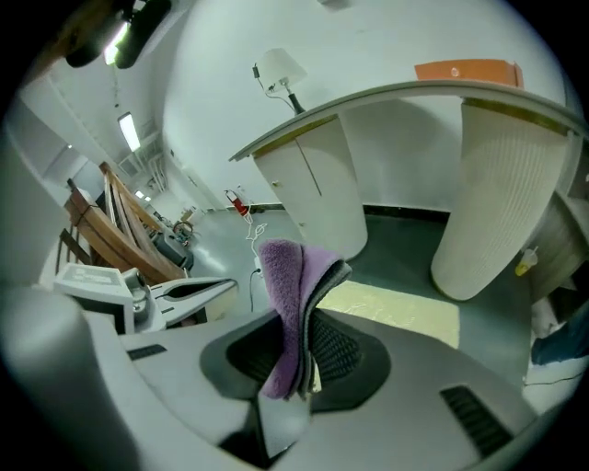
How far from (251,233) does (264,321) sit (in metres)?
1.600

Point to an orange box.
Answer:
(464, 71)

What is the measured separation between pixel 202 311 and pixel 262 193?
161.1 centimetres

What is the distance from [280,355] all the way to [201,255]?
7.724 ft

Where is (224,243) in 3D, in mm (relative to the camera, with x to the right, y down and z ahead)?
(-994, 68, 1763)

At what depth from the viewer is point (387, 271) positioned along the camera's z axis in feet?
2.156

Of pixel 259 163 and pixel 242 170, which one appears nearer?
pixel 259 163

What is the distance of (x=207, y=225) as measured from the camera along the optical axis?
9.066 feet

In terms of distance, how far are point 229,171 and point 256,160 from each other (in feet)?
4.621

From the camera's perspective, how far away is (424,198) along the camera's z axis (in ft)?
2.065

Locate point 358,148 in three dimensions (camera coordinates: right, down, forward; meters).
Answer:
(0.345, -0.507, 0.666)

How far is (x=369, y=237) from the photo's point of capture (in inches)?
33.45

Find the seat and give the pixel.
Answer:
[395,309]

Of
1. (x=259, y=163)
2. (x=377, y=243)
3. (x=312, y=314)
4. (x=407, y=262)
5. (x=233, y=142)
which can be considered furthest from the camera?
(x=233, y=142)

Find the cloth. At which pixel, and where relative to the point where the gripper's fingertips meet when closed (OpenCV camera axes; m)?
(285,285), offset (-0.001, -0.020, -0.012)

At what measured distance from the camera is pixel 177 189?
11.854 feet

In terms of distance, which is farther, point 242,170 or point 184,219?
point 184,219

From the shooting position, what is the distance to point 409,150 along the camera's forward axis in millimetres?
510

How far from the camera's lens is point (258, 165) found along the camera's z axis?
49.9 cm

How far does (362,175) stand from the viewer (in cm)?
78.0
